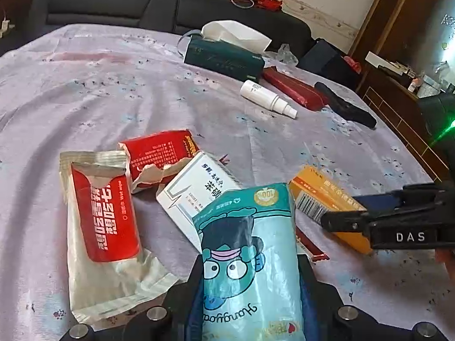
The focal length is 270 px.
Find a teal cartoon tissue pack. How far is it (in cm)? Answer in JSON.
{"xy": [253, 316], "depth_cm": 9.0}
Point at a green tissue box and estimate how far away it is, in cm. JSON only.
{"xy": [224, 58], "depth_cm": 42.8}
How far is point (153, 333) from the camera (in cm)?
6.7
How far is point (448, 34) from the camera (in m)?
0.868
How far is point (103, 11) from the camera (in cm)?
104.3
